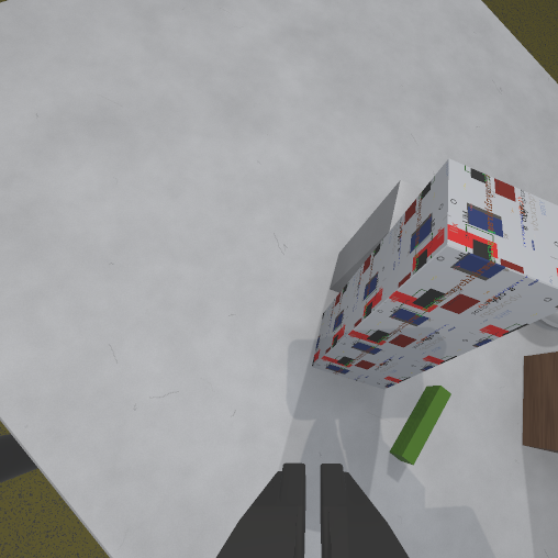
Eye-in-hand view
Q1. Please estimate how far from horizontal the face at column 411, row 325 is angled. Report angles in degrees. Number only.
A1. 79

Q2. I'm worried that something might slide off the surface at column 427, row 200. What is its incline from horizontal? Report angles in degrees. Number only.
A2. 90

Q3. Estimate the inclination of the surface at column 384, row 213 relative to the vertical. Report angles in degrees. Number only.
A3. 0

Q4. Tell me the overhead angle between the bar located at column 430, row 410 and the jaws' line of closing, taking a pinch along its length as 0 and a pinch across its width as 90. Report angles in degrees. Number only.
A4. 54

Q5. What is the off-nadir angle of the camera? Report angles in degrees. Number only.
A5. 21

